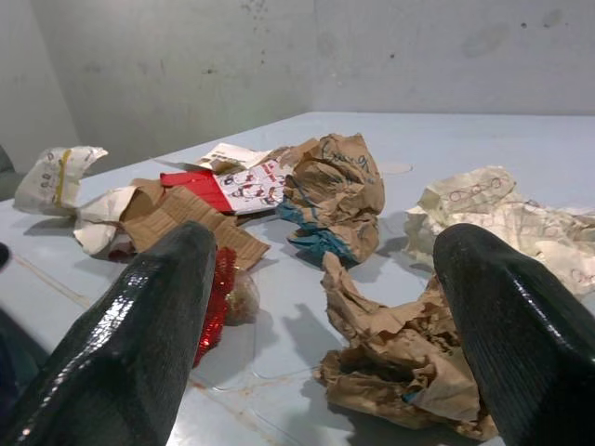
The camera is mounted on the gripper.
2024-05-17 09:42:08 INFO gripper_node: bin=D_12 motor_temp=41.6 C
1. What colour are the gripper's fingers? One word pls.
Black
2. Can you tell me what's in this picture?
Two dark gripper fingers are in front of a pale surface scattered with crumpled paper, torn cardboard and some red scraps, with a grey wall behind.
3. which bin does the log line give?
The log line gives bin D_12.
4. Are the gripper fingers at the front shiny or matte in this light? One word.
Shiny
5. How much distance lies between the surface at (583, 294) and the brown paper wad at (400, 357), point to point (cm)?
About 14.1cm
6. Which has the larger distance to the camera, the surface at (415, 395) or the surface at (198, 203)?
The surface at (198, 203)
